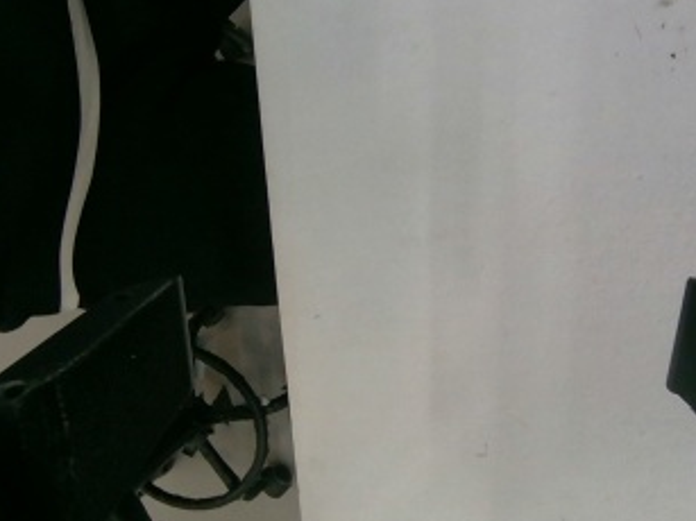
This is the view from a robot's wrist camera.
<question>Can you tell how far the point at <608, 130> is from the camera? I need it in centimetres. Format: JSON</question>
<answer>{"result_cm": 20.9}</answer>
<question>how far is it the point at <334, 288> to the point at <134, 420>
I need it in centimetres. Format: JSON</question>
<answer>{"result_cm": 17.3}</answer>
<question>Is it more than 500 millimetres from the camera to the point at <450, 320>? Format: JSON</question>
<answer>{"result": false}</answer>
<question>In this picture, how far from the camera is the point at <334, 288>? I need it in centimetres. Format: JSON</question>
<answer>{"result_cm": 24.9}</answer>
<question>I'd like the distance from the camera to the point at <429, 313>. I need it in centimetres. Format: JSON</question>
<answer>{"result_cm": 24.0}</answer>
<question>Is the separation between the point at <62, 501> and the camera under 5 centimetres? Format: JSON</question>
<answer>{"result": false}</answer>
